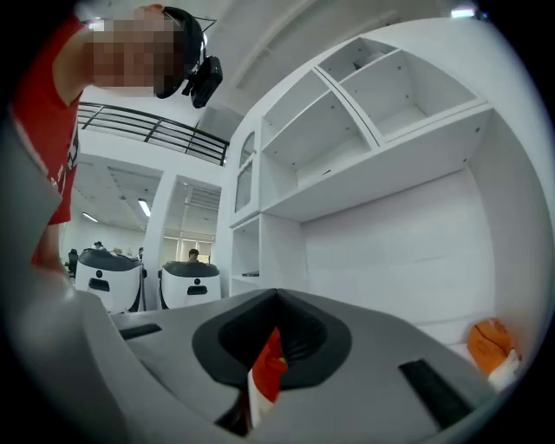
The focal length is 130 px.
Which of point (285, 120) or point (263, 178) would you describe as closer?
point (263, 178)

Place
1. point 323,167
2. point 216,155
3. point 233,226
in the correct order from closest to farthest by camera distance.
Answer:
point 323,167 < point 233,226 < point 216,155

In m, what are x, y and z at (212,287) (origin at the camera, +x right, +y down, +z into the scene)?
(-0.573, 0.562, 0.975)

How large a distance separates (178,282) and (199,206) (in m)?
2.359

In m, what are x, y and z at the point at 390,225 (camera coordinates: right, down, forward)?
(0.340, 0.011, 0.333)

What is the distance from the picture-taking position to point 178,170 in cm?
157.0

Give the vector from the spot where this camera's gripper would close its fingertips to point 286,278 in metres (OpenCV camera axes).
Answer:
(0.031, 0.159, 0.353)

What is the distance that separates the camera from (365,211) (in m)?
0.401

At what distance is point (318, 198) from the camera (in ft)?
1.202

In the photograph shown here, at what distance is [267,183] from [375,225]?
1.389 ft

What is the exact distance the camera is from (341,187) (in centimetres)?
31.1

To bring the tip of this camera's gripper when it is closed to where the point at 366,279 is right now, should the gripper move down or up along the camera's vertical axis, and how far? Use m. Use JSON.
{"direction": "down", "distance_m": 0.136}

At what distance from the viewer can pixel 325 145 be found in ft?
1.695

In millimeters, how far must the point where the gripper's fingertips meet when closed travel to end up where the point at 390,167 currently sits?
323

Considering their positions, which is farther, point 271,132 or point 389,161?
point 271,132

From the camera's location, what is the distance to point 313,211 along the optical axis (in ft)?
1.510

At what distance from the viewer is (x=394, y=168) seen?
224 millimetres

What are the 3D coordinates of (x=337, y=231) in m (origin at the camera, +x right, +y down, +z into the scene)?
(0.218, 0.039, 0.471)

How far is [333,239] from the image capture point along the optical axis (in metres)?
0.478

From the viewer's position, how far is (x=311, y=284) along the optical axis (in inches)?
20.17

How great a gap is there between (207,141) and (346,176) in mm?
2984

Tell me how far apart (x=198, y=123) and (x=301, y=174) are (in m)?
3.329

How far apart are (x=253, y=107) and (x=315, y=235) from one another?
2.474m

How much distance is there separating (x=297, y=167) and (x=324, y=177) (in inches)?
16.73

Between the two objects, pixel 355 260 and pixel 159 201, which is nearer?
pixel 355 260

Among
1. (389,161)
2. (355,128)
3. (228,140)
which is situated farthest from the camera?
(228,140)

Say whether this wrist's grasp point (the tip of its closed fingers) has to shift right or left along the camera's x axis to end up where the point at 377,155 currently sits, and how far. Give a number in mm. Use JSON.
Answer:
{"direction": "right", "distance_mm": 191}
